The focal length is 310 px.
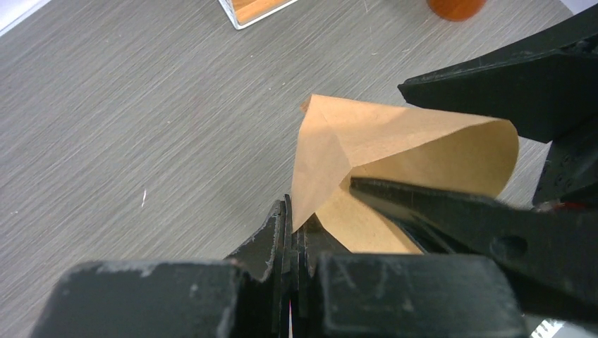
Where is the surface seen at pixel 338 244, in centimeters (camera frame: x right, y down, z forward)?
(1.1, 2.2, 8.9)

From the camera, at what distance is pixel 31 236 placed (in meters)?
0.42

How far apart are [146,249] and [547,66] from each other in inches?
17.91

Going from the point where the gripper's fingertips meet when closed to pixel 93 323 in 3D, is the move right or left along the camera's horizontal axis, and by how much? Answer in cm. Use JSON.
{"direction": "left", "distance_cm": 1.7}

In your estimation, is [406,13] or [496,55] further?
[406,13]

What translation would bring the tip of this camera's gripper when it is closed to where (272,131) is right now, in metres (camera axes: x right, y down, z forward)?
(-0.035, -0.074, 0.290)

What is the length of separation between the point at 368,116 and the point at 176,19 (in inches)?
16.91

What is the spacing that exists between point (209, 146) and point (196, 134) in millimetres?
26

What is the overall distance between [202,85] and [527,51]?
40.7 centimetres

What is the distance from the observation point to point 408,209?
0.12m

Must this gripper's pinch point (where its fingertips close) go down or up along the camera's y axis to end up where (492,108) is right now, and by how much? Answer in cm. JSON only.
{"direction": "up", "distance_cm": 4.8}

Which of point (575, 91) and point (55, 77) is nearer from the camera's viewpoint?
point (575, 91)

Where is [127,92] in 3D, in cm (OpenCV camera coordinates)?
(-25.1, -11.3, 44.2)

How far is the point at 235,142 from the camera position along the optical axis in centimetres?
43.7

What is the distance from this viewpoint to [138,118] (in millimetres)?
438

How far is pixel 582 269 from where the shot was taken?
70 millimetres

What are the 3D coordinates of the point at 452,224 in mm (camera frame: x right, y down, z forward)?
(52, 19, 104)

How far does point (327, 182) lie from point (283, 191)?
31.2cm

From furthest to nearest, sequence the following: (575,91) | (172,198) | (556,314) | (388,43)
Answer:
(388,43) → (172,198) → (575,91) → (556,314)

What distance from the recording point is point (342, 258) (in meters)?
0.03

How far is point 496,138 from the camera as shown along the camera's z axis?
120mm

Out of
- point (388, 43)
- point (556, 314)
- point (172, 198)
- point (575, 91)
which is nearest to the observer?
point (556, 314)

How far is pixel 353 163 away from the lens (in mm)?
115

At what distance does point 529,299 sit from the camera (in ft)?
0.28

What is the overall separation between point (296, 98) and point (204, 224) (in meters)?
0.22

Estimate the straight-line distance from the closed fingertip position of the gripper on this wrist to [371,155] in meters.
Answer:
0.05
